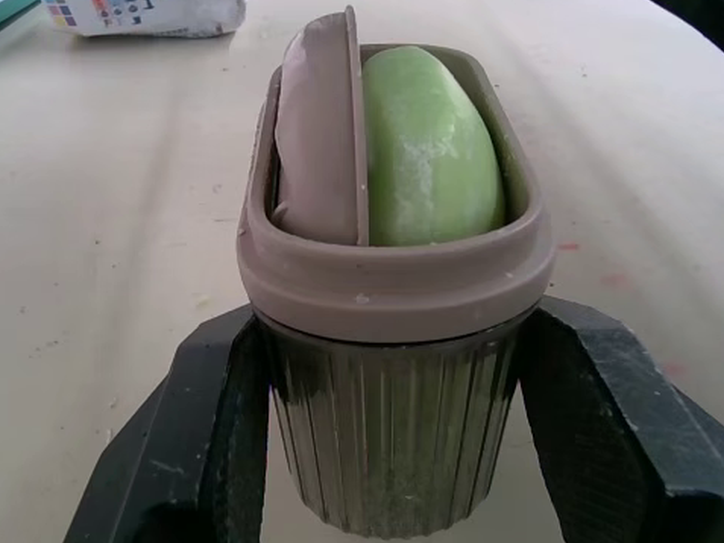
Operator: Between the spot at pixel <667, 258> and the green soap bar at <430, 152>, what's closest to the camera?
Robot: The green soap bar at <430, 152>.
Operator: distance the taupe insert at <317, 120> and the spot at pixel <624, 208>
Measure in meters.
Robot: 0.170 meters.
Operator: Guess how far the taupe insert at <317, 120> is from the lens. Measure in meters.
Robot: 0.080 meters.
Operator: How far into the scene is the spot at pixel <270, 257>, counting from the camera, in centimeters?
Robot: 7.2 centimeters.
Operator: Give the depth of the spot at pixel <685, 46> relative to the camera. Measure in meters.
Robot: 0.321 meters.
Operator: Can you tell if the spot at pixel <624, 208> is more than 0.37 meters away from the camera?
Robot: No.
